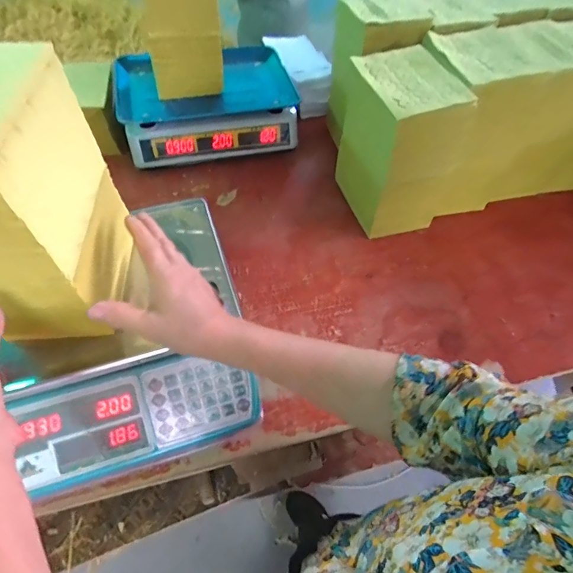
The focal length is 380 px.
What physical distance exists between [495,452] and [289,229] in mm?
467

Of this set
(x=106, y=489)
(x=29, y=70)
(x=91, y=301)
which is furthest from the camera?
(x=106, y=489)

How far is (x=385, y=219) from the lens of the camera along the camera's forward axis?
0.63 m

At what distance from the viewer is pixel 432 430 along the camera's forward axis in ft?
1.08

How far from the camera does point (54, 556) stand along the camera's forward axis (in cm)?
83.7

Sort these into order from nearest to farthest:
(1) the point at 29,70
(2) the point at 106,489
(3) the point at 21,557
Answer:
(3) the point at 21,557 → (1) the point at 29,70 → (2) the point at 106,489

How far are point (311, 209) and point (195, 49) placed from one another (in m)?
0.34

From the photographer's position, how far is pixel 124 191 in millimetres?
700

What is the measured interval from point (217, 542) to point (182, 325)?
1083mm

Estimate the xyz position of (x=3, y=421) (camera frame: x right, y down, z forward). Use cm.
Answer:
(-22.7, 10.8, 30.3)

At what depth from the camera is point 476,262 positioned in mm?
626

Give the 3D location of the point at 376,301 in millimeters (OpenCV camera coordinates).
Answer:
(140, 23, 588)

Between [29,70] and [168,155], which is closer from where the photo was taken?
[29,70]

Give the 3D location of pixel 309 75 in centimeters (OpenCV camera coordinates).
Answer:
(5.0, -46.7, 83.6)

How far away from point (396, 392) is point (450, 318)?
280mm

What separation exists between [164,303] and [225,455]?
22.3 centimetres

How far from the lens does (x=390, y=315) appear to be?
1.886ft

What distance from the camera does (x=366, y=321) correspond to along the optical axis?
567mm

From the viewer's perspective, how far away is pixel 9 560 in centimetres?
24.7

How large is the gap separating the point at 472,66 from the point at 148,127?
53.3 cm

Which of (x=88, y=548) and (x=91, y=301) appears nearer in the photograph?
(x=91, y=301)

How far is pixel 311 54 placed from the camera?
2.882 feet

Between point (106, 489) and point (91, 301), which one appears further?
point (106, 489)
